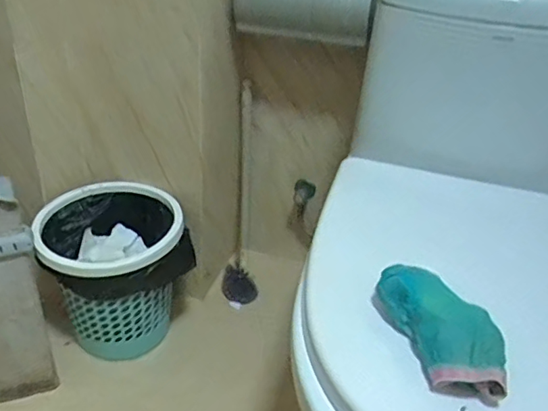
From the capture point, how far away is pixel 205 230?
1092 millimetres

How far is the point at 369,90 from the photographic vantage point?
3.194 feet

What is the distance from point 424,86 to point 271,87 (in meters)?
0.32

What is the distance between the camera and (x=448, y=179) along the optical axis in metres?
0.80

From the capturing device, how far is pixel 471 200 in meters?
0.81

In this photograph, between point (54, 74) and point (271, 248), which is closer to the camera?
point (54, 74)

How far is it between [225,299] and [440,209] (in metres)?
0.53

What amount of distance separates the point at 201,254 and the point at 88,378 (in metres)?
0.33

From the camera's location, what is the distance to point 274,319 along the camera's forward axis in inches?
43.84

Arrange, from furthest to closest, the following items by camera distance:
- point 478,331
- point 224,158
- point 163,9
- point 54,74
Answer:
point 224,158 → point 54,74 → point 163,9 → point 478,331

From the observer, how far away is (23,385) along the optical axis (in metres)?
0.93

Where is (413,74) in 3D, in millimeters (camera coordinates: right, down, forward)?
(229, -216, 897)

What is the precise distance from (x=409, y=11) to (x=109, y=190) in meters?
0.63

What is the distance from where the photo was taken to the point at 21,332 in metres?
0.89

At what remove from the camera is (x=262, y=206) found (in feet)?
4.07

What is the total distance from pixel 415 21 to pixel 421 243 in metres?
0.36

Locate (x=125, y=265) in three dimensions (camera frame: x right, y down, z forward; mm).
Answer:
(-255, 102, 901)

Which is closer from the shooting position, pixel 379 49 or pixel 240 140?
pixel 379 49

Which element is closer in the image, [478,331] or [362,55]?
[478,331]

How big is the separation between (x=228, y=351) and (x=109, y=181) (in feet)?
1.39

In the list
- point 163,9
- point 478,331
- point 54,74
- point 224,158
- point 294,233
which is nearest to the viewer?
point 478,331

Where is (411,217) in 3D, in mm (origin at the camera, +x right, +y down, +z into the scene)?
(226, 19, 892)

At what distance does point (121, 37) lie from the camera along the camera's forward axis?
91.7 cm
